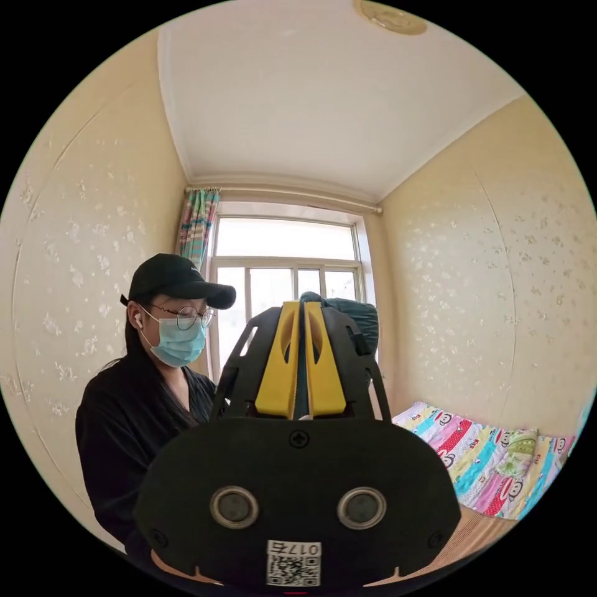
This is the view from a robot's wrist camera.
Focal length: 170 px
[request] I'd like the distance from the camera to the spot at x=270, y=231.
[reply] The spot at x=270, y=231 sits about 1.860 m away.
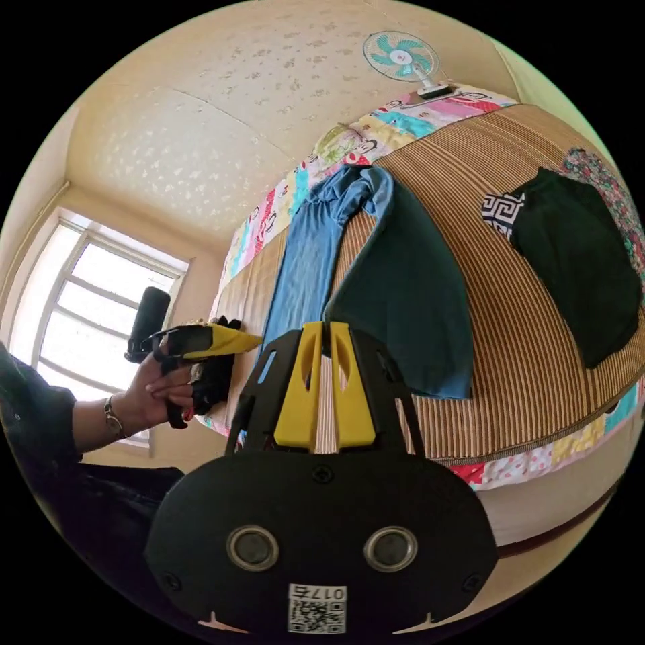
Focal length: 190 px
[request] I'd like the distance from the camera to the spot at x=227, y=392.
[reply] The spot at x=227, y=392 sits about 0.658 m away.
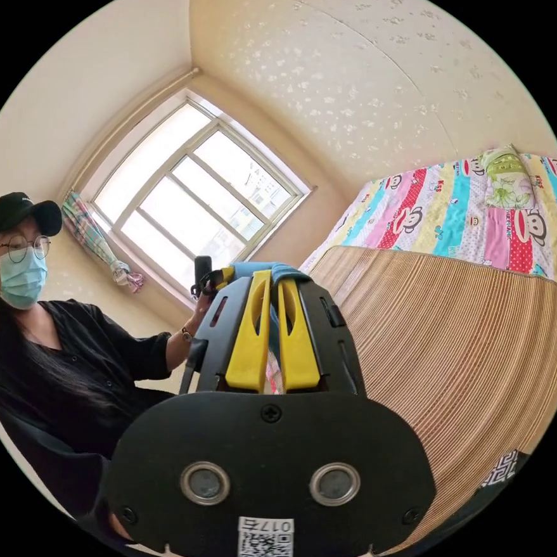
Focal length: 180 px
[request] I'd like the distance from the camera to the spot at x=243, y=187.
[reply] The spot at x=243, y=187 sits about 1.755 m away.
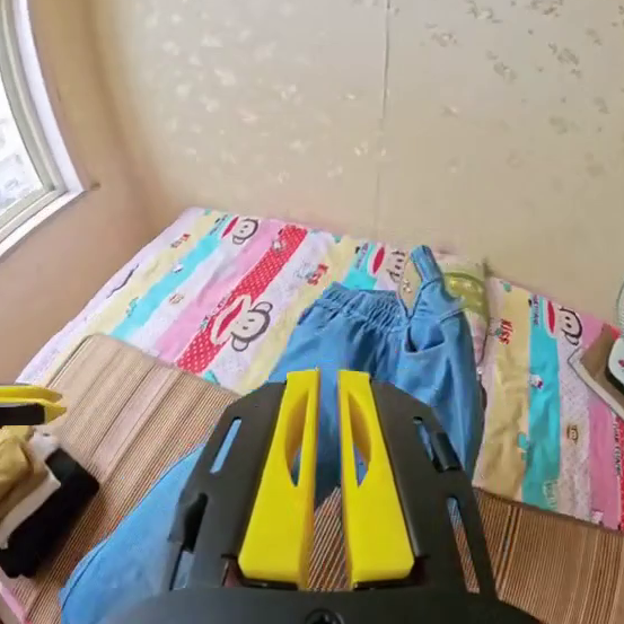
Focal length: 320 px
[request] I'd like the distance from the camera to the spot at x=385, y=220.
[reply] The spot at x=385, y=220 sits about 1.130 m away.
